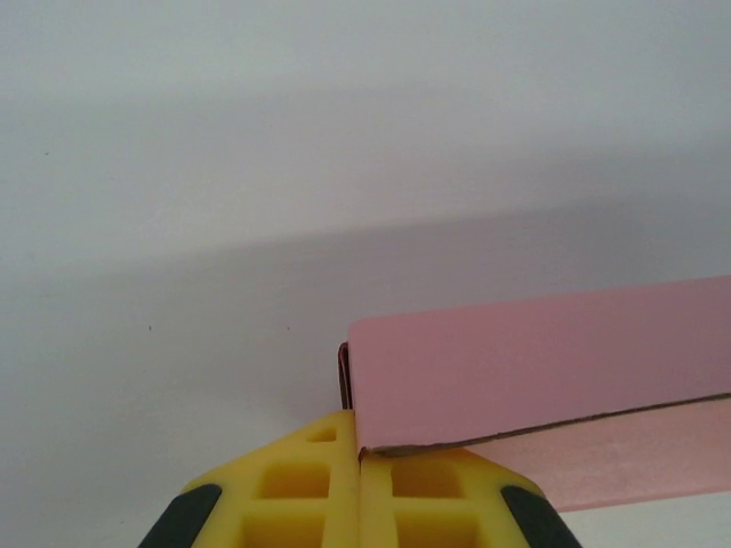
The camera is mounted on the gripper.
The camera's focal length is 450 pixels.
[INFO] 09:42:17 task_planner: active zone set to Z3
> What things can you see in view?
I can see a pink cardboard box, yellow gripper fingers with dark parts at their sides, and a plain pale surface.
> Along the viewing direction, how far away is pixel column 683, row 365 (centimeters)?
It's 8.4 cm away.
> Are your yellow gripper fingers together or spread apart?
Together
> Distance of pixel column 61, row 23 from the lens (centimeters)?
22.7 cm or so.
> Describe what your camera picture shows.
My yellow gripper fingers are at the bottom of the view, next to the end of a pink cardboard box on a plain whitish surface.
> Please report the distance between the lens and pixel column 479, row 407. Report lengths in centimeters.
7.8 cm or so.
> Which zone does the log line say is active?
The log line says the active zone is Z3.
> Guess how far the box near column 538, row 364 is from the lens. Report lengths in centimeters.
Roughly 8.4 cm.
